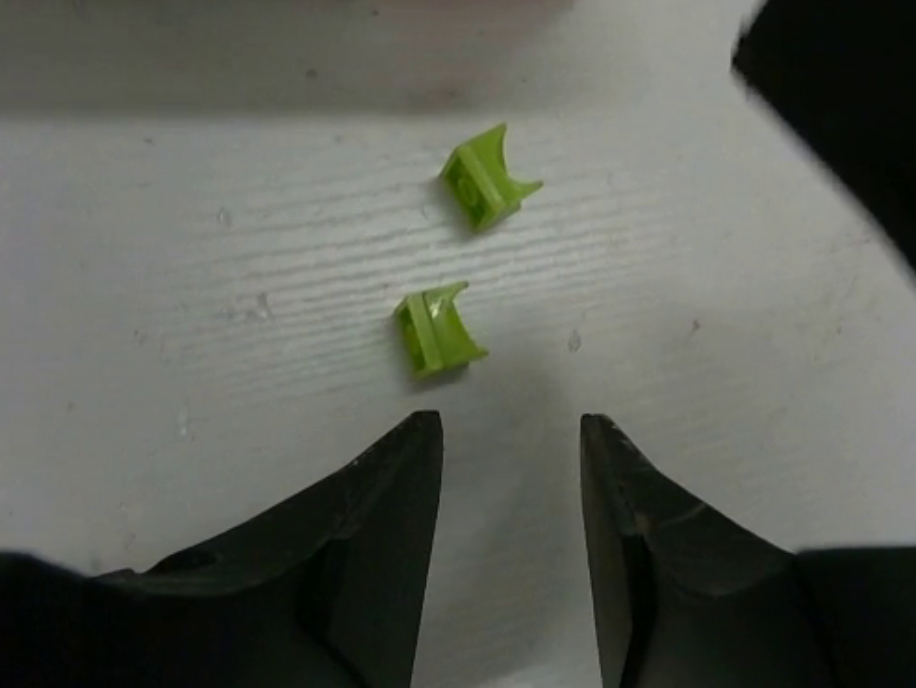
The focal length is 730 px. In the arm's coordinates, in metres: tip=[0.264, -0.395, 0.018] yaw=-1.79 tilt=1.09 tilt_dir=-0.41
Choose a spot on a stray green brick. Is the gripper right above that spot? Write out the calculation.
Stray green brick: at (475, 173)
Where the gripper would land: (503, 431)
Offset right in the image ≈ -0.011 m
Offset up in the image ≈ 0.052 m
Image right, in the arm's axes = (cos(yaw), sin(yaw)) = (cos(-1.79), sin(-1.79)) = (-0.217, -0.976)
Image up, in the arm's axes = (-sin(yaw), cos(yaw)) = (0.976, -0.217)
Move = offset right × image right + offset up × image up = -0.011 × (-0.217, -0.976) + 0.052 × (0.976, -0.217) = (0.053, -0.001) m
Goal = tip + move = (0.264, -0.395) + (0.053, -0.001) = (0.317, -0.396) m
Distance to move = √(0.053² + (-0.001)²) = 0.053 m
Lined up (within 0.02 m)? 0.053 ≥ 0.02, so no
